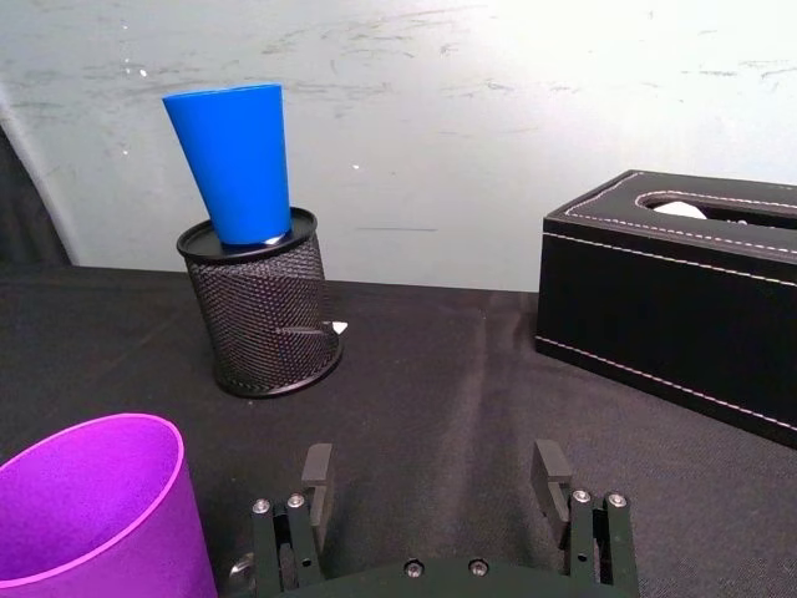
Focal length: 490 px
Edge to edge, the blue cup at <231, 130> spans 50 mm.
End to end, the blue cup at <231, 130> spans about 84 mm.
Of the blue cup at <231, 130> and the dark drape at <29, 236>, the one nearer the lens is the blue cup.
